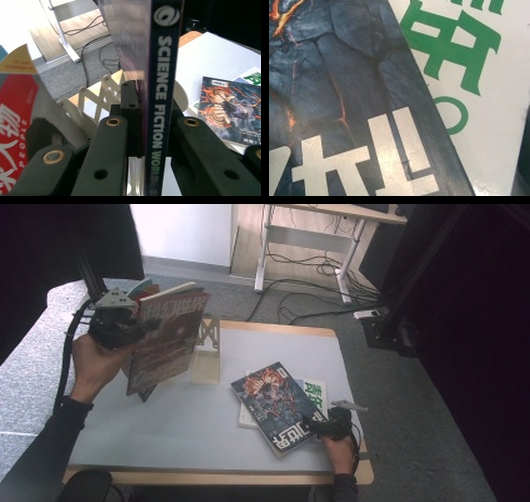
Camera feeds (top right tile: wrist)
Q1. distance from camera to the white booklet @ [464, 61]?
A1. Roughly 10.9 centimetres.

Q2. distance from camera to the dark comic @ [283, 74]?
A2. Roughly 10.8 centimetres.

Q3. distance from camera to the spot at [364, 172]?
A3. Roughly 8.2 centimetres.

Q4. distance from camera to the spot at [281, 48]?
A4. Roughly 11.6 centimetres.

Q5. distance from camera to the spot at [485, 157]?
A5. Roughly 8.9 centimetres.

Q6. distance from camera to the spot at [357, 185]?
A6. Roughly 8.0 centimetres.

